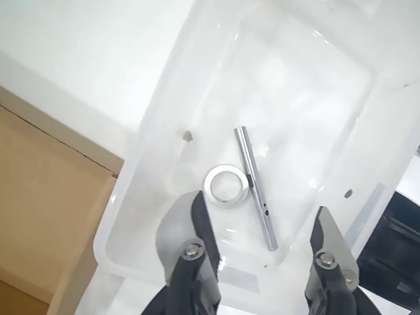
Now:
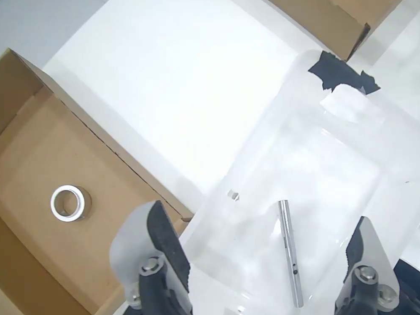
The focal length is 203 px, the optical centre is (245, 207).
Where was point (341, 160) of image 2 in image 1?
[316, 67]
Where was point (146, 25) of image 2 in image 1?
out of view
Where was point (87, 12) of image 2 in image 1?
out of view
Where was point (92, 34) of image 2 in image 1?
out of view
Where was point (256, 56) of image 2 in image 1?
out of view
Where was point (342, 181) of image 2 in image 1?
[319, 95]
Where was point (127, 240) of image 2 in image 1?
moved
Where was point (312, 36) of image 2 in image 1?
out of view
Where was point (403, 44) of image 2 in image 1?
out of view
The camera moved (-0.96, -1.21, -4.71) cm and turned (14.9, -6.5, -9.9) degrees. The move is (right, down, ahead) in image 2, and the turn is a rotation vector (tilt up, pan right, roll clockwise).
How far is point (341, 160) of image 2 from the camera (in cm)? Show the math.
In image 1: (316, 67)
Lens distortion: too large to triangulate
Estimated depth ≈ 30.0 cm
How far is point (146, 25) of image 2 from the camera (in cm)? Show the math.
In image 1: out of view, so can't triangulate
Estimated depth ≈ 29.4 cm
